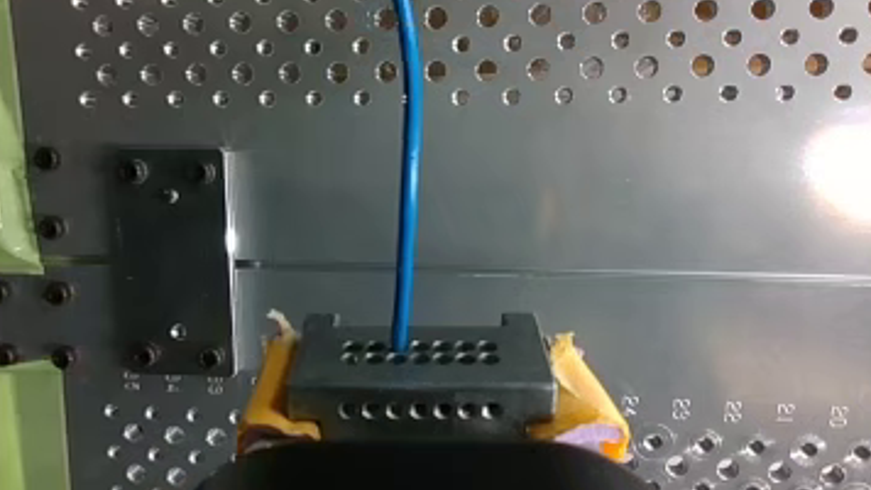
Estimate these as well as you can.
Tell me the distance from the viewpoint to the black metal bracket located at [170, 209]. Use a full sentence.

In camera coordinates, the black metal bracket located at [170, 209] has a depth of 31.5 cm.

